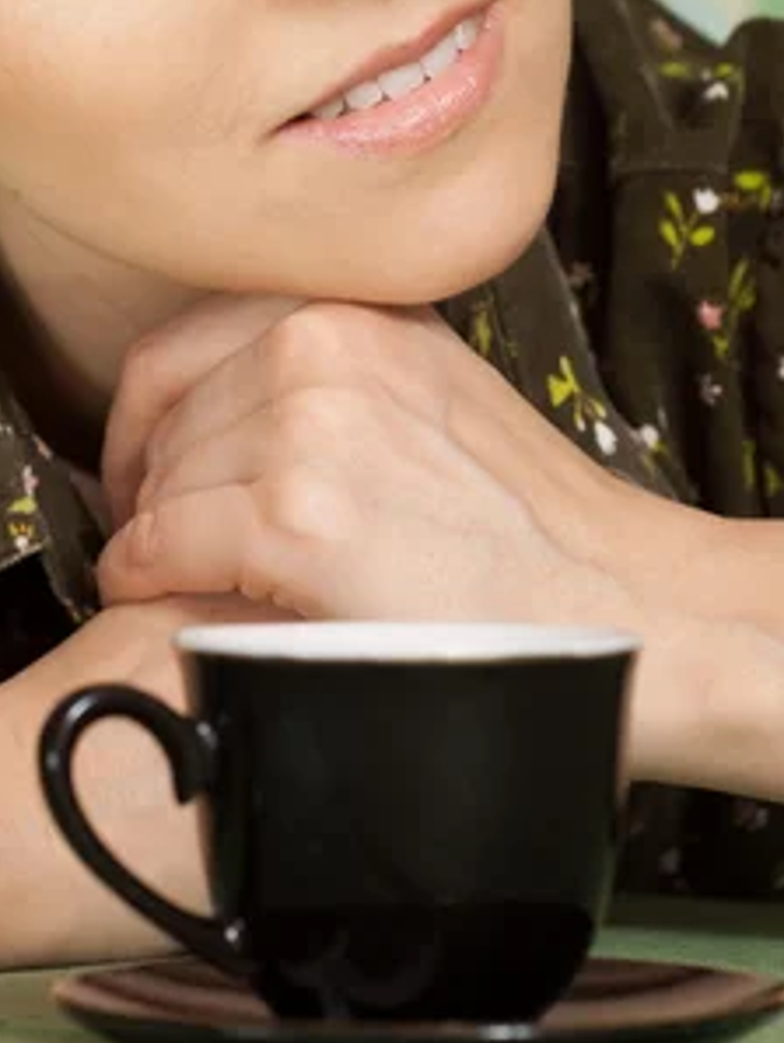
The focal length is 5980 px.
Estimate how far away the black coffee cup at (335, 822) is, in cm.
109.0
